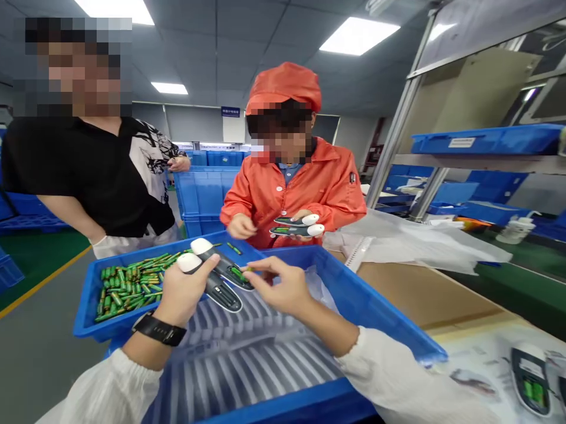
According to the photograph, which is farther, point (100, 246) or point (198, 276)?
point (100, 246)

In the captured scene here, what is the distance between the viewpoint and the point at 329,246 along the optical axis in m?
0.878

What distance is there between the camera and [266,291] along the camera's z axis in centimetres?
28.2

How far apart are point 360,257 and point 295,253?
0.905 feet

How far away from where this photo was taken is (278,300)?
28.0cm

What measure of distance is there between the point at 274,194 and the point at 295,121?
0.279 metres

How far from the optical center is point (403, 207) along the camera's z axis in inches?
51.38

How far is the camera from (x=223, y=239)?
2.025 ft

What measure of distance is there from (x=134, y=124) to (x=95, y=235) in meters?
0.599

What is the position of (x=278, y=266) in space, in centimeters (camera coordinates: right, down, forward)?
(-0.9, 11.4, 28.9)

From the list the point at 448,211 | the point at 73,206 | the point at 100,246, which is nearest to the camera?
the point at 73,206

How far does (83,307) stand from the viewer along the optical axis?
0.272 metres

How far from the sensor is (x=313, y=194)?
62.1cm

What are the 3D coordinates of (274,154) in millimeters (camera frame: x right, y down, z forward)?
(-35, -259, 630)

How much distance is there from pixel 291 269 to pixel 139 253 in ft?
1.443

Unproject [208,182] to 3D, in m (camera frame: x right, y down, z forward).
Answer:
(-0.346, -0.177, 0.808)

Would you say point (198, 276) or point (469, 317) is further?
point (469, 317)

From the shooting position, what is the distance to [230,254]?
0.562 m

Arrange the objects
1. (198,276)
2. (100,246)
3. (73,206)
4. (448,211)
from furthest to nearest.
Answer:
1. (448,211)
2. (100,246)
3. (73,206)
4. (198,276)

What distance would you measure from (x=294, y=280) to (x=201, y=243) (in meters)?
0.187

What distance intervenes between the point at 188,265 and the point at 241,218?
0.727ft

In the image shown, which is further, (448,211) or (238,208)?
(448,211)

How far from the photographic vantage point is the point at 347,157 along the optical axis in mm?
600
